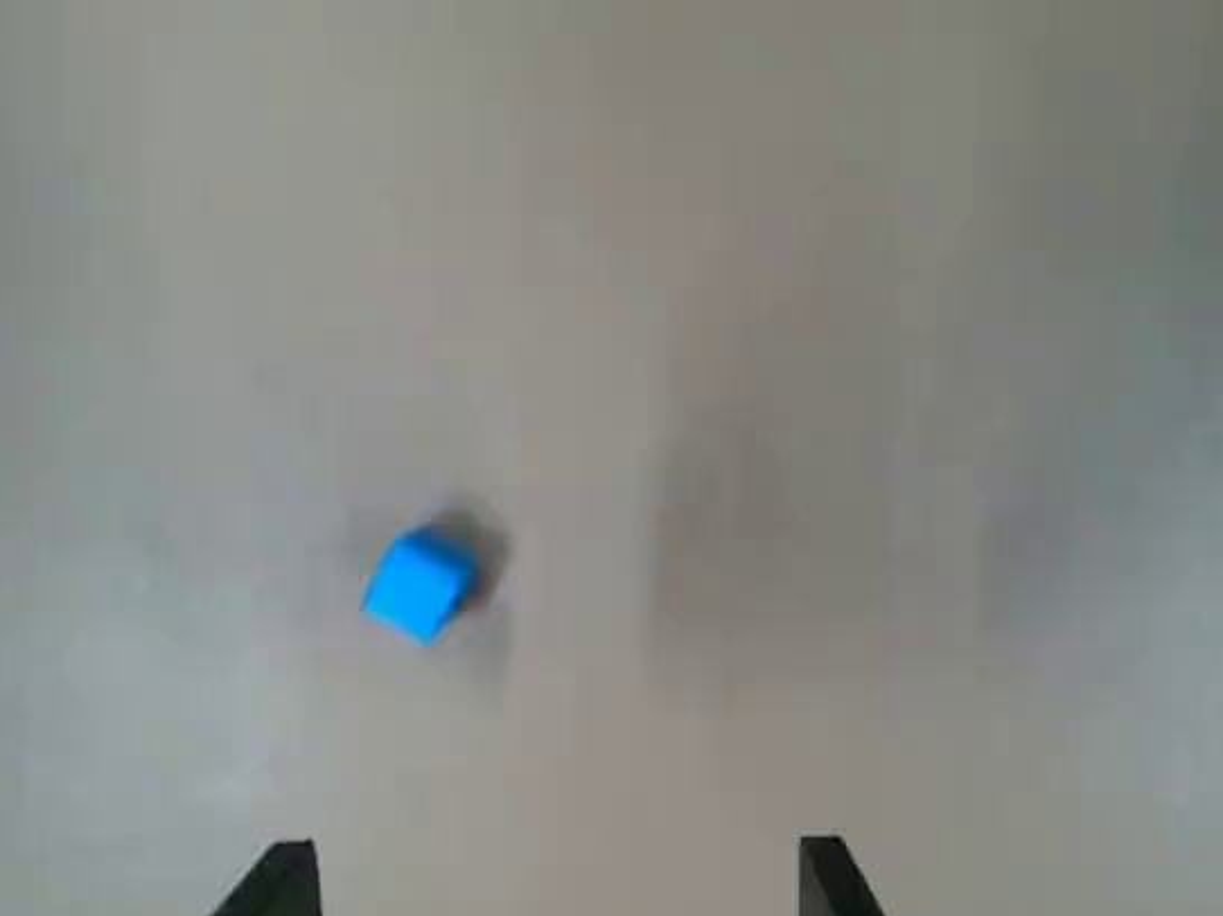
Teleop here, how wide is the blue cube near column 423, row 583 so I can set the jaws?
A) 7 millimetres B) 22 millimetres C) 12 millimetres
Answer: B) 22 millimetres
